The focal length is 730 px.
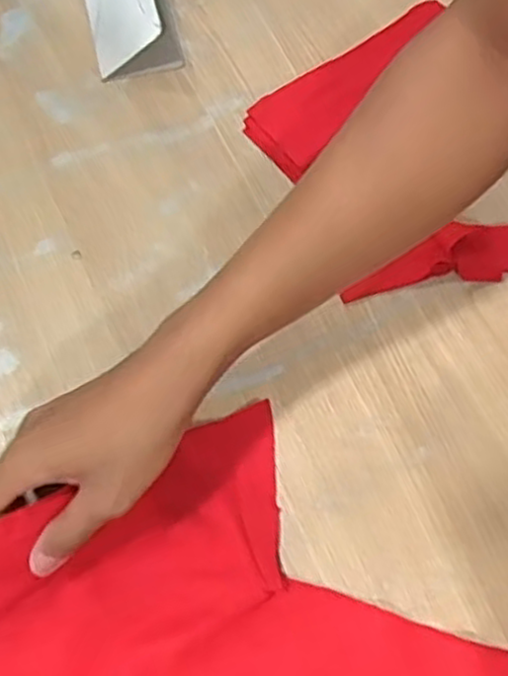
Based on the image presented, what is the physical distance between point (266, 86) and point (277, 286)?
12.54 inches

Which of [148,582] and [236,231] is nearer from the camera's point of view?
[148,582]

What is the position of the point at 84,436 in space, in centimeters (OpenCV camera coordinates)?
(-9.1, 5.2, 39.4)

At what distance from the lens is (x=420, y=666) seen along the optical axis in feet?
1.55

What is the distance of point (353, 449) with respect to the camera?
52.0 cm

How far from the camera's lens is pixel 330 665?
0.47 meters

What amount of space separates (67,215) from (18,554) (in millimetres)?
260

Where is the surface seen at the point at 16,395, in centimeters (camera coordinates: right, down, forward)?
(-16.9, 3.9, 52.1)

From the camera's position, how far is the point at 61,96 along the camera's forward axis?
61.2cm

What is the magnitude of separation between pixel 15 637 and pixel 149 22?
463mm

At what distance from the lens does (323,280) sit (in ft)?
1.31

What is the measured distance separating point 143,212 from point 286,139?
0.13 m

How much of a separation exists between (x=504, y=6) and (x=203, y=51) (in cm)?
34.9

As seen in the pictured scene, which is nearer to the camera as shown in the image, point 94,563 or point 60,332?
point 94,563

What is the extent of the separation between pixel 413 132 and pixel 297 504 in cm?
26.2

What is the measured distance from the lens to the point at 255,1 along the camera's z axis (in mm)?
652

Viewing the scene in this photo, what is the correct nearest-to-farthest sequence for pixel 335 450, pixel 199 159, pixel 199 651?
1. pixel 199 651
2. pixel 335 450
3. pixel 199 159

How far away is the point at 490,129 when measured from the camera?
0.37 meters

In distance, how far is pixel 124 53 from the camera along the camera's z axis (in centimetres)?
59.6

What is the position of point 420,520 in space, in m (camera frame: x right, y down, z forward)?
(0.113, 0.122, 0.507)

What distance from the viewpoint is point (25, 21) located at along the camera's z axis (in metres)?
0.63

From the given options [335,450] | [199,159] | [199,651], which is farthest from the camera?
[199,159]

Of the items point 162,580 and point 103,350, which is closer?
point 162,580
